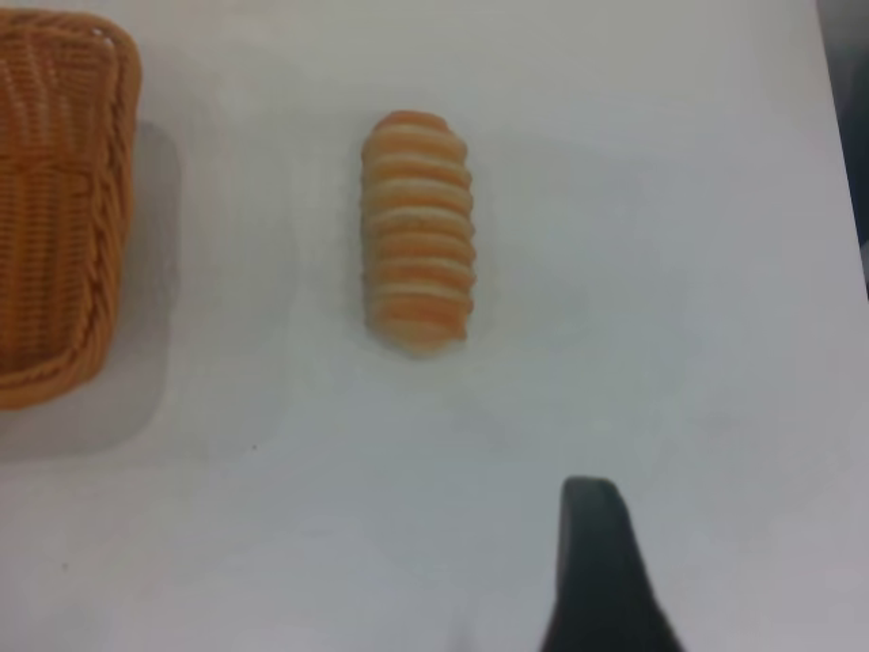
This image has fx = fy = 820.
gripper opening for the bread: 6.2 cm.
longest extent of the bread: 14.4 cm.
the bread distance from viewpoint: 44.4 cm.
